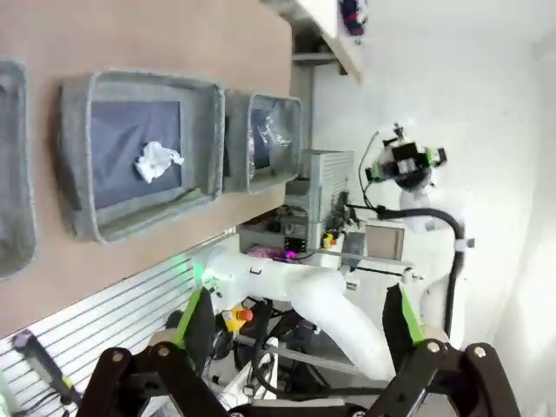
The photo places the point at (550, 151) at a depth of 7 ft.
Measured from the camera, the point at (515, 276) sits behind the point at (73, 188) by 8 ft.
The camera sees the point at (203, 267) at a depth of 3 ft.
Of the crumpled paper ball at pixel (157, 160) and the point at (397, 101), the one nearer the lens is the crumpled paper ball at pixel (157, 160).
Looking through the camera, the point at (519, 281) is about 9 ft away.
The distance from the point at (515, 276) to the crumpled paper ball at pixel (157, 160) is 12 ft.
Between the point at (519, 281) and the point at (203, 267), the distance is 11 ft.
